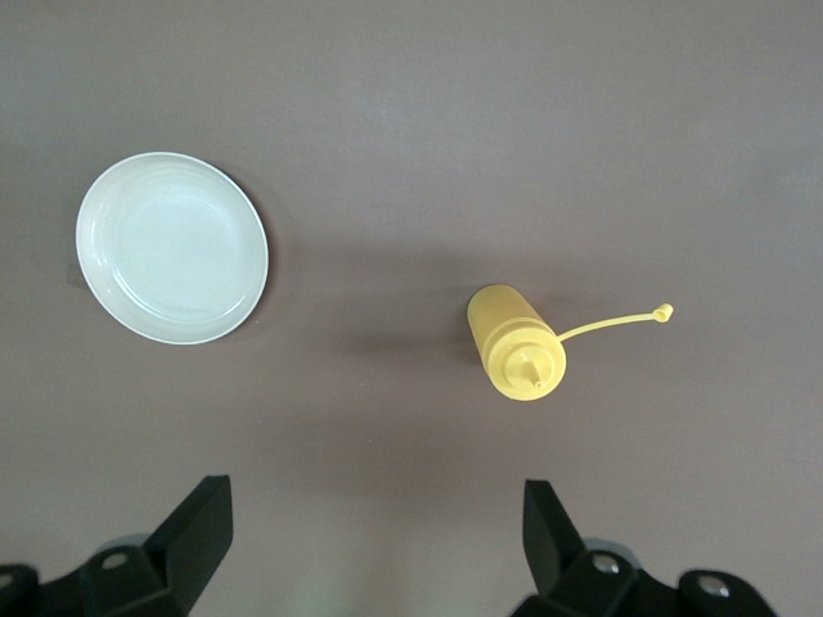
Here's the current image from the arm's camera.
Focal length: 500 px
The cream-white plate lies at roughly 52.8 cm from the camera.
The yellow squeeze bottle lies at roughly 38.0 cm from the camera.
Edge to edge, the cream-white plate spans 19.7 cm.
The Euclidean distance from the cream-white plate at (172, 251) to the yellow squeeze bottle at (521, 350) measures 38.2 cm.
